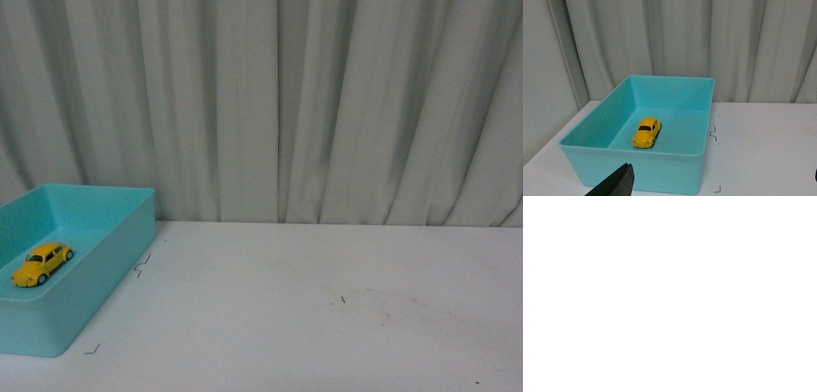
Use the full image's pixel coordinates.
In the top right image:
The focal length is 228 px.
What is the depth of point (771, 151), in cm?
51.2
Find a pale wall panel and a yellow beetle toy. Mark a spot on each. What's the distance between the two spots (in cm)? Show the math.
Pale wall panel: pixel (542, 62), depth ~ 51.2 cm
Yellow beetle toy: pixel (647, 133), depth ~ 49.0 cm
Gap in the image plane ~ 29.2 cm
Depth gap = 51.2 - 49.0 = 2.2 cm
Straight-line distance = sqrt(gap in the image plane**2 + depth gap**2) = sqrt(29.2**2 + 2.2**2) = 29.3 cm
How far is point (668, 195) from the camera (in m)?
0.40
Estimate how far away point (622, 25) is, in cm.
55.6
